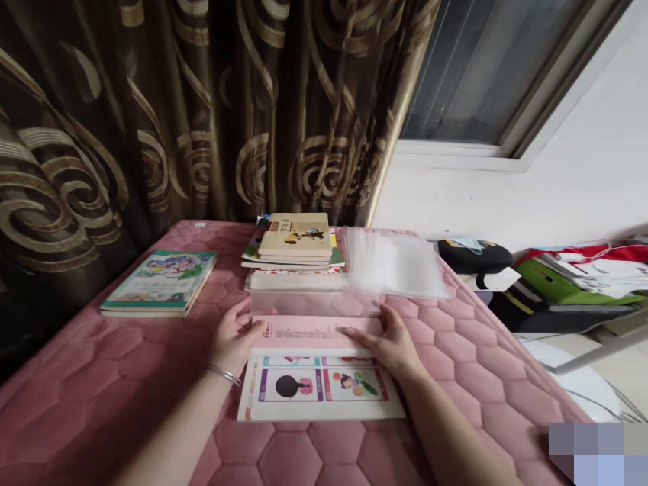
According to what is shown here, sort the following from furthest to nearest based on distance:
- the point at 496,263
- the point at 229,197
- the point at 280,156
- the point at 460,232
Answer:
the point at 460,232, the point at 496,263, the point at 229,197, the point at 280,156

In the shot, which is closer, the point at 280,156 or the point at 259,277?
the point at 259,277

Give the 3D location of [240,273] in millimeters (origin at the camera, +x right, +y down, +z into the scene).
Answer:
(-200, 95, 556)

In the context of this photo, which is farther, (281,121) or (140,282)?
(281,121)

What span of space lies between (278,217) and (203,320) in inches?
13.69

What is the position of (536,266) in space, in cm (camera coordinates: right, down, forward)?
(98.6, 14.7, 122.8)

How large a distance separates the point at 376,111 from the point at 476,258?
2.564 feet

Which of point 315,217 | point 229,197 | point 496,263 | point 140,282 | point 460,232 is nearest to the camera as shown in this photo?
point 140,282

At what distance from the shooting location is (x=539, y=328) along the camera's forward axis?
1.25m

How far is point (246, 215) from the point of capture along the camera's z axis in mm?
787

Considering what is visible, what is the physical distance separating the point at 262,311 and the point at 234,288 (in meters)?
0.16

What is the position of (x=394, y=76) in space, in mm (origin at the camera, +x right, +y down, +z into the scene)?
(148, -480, 531)

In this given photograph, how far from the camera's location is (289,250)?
48.4cm

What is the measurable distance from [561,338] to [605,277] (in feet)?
1.36

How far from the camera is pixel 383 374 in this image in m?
0.37

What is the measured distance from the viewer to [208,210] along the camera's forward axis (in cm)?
78.2

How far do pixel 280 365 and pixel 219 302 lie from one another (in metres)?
0.20

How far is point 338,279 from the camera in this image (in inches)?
21.33

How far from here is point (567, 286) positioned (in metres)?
1.14

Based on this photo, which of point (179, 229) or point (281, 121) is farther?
point (179, 229)

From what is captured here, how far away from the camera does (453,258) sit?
974 mm

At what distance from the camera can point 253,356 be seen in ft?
1.20

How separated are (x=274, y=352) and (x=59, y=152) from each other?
21.21 inches
